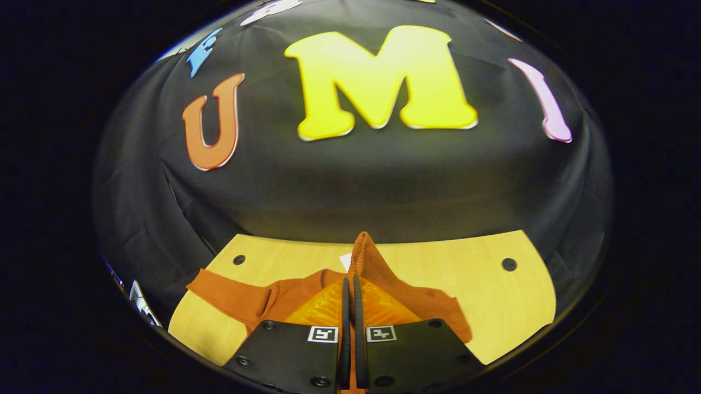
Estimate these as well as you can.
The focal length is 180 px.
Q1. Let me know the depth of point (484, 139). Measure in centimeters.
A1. 24 cm

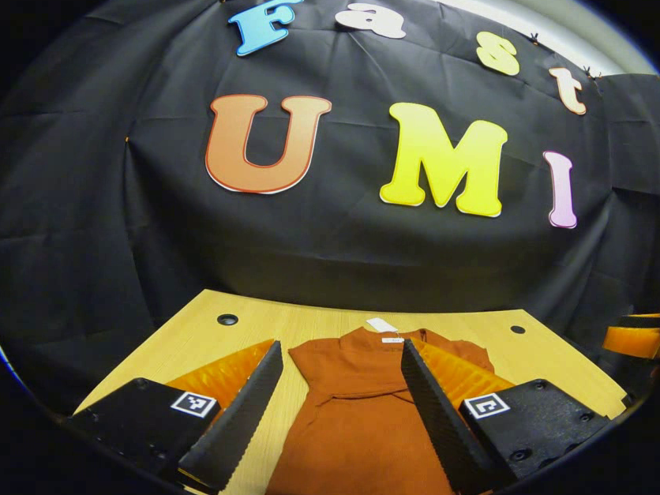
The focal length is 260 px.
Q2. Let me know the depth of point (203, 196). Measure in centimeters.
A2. 59 cm

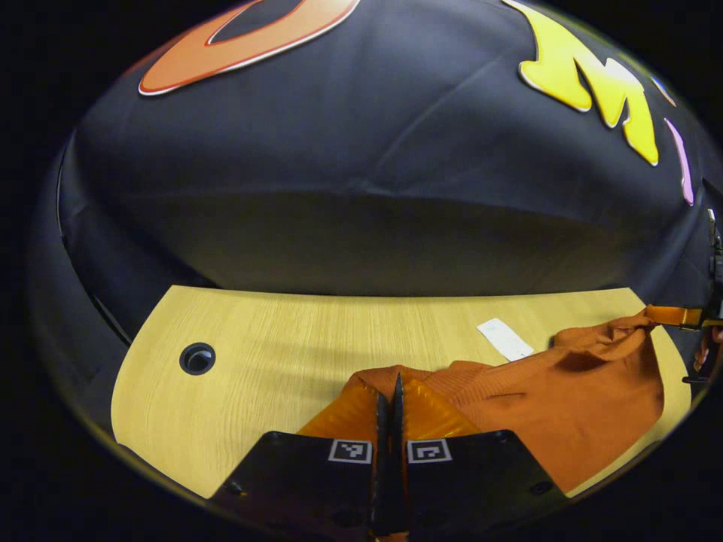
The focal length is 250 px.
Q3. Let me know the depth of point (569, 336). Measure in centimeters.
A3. 24 cm

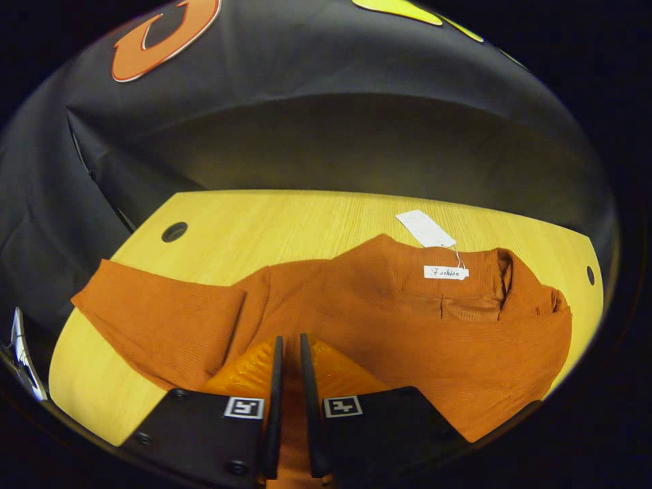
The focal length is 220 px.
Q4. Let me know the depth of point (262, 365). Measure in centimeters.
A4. 10 cm

